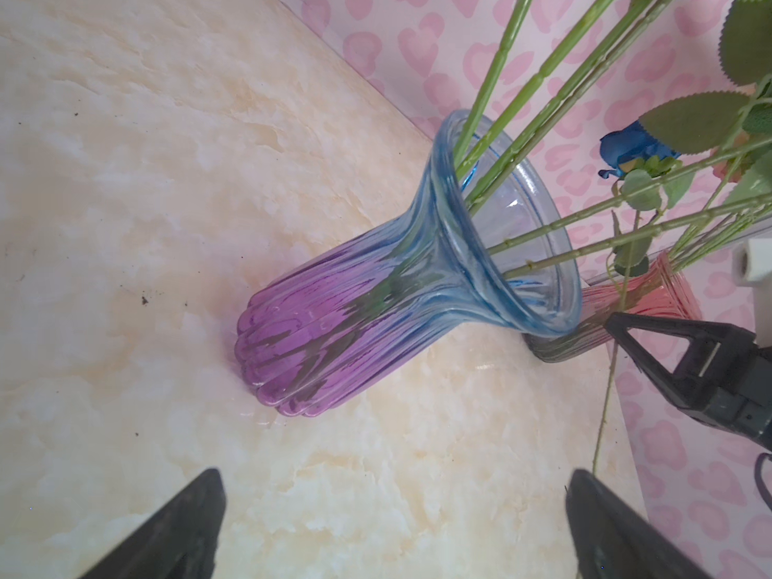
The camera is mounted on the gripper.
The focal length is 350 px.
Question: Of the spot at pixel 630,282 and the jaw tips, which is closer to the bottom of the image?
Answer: The jaw tips are nearer the bottom of the image than the spot at pixel 630,282.

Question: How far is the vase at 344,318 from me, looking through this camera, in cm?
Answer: It's roughly 19.1 cm from the lens.

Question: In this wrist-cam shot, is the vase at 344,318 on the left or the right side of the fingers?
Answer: Pretty sure it's left.

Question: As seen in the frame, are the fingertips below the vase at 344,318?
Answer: Yes.

